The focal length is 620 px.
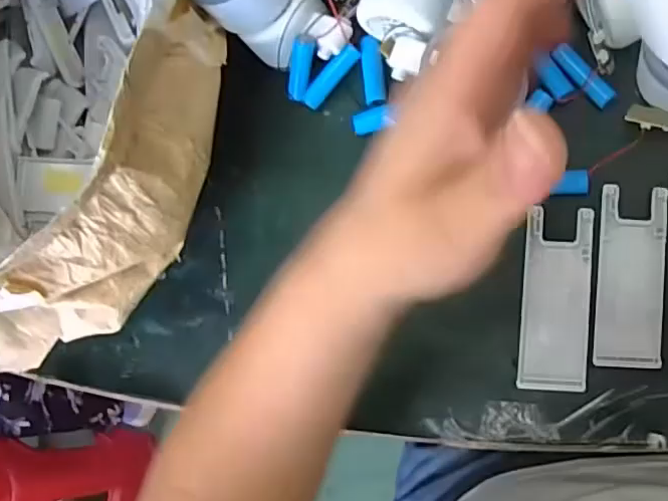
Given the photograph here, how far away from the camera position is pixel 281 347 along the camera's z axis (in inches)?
9.10

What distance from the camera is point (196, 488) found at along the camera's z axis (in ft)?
0.847

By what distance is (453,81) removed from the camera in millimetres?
169

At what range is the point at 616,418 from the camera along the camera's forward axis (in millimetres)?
320

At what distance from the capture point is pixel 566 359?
33.2 centimetres
